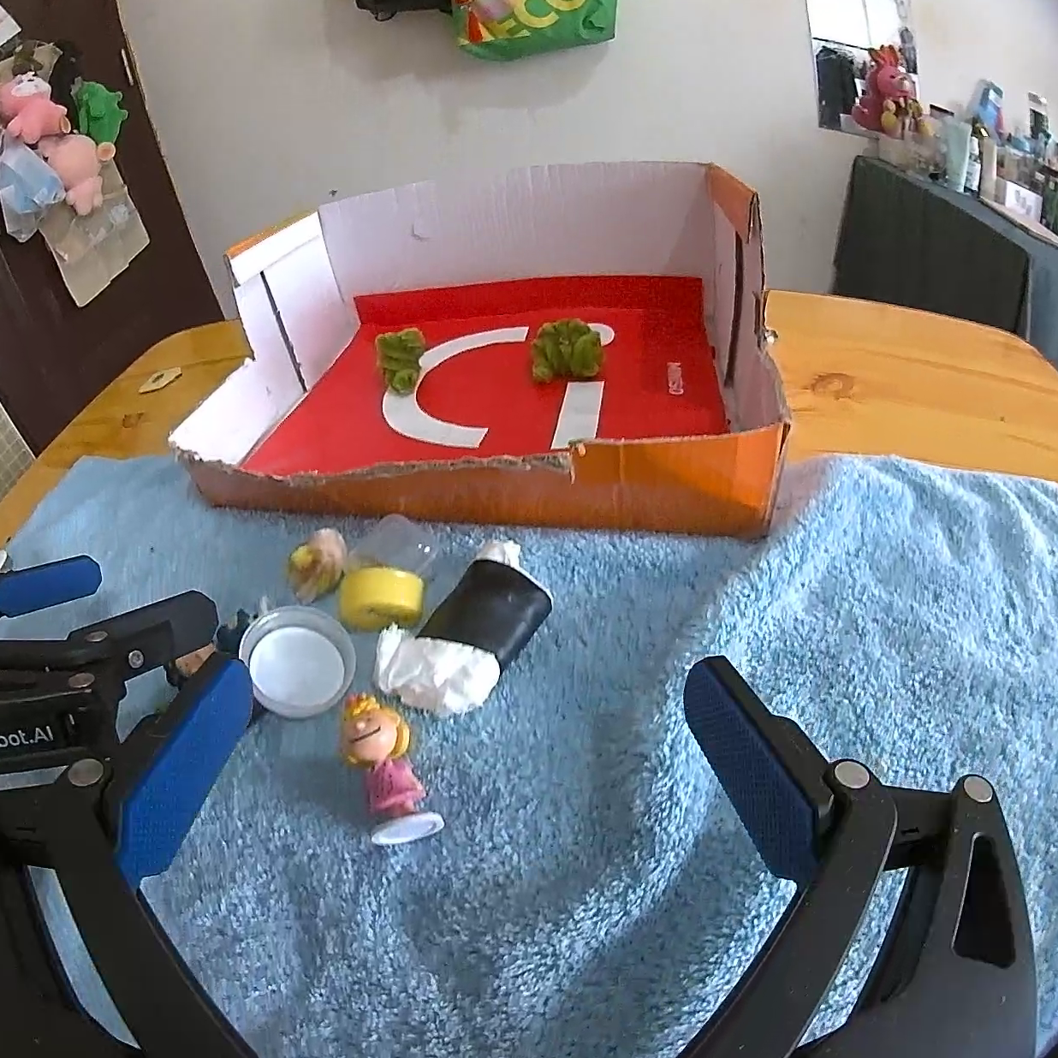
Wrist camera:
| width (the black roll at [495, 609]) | 1.2 inches. |
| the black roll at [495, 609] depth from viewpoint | 6.6 inches. |
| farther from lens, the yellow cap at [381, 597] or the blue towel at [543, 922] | The yellow cap. |
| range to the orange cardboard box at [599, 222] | 11.6 inches. |
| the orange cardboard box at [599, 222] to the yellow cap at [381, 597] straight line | 10.6 inches. |
